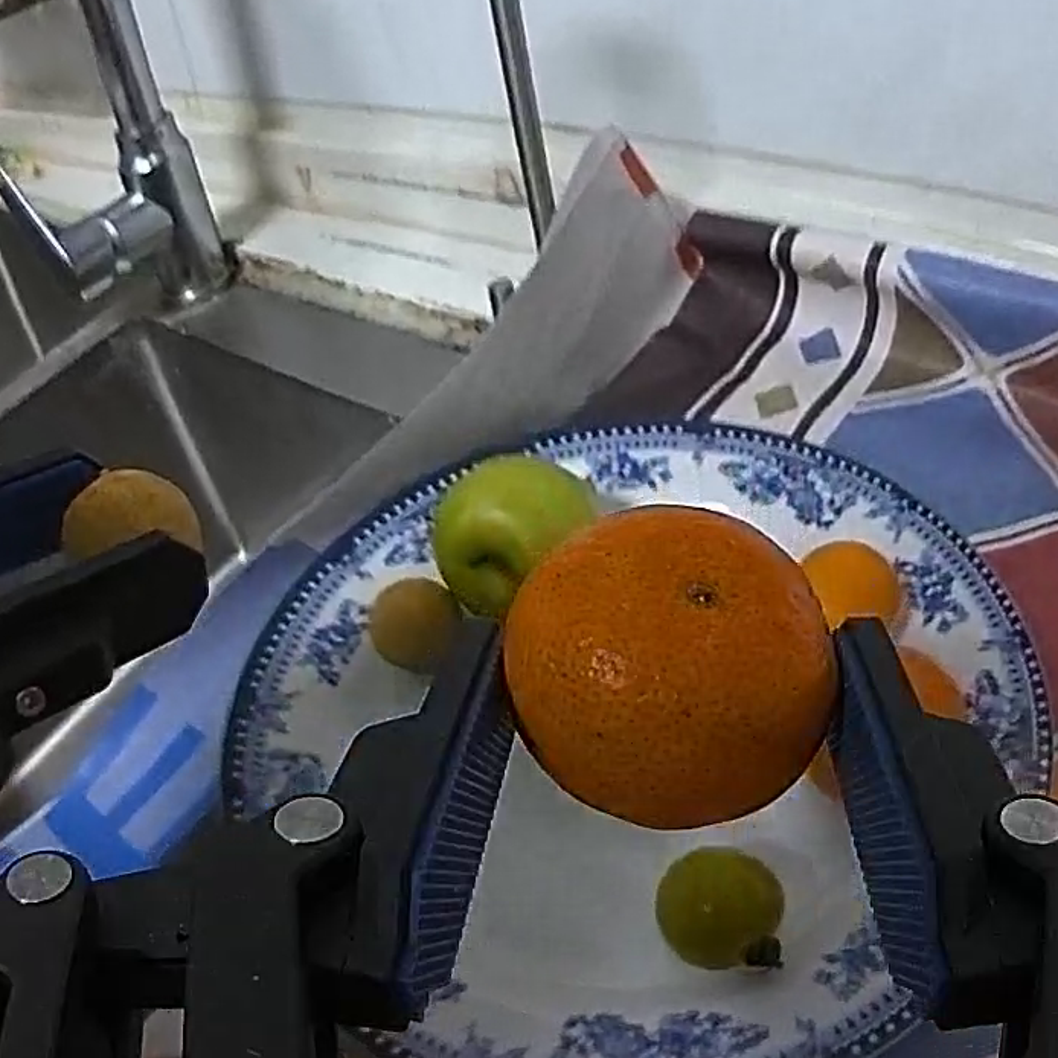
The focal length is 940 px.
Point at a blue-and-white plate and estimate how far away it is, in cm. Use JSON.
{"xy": [566, 1016], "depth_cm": 17.2}
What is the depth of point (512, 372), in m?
0.316
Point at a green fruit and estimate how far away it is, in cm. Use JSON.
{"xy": [718, 898], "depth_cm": 17.8}
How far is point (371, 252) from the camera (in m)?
0.478
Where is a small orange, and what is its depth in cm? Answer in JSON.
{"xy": [668, 650], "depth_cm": 10.3}
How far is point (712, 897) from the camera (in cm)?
17.9
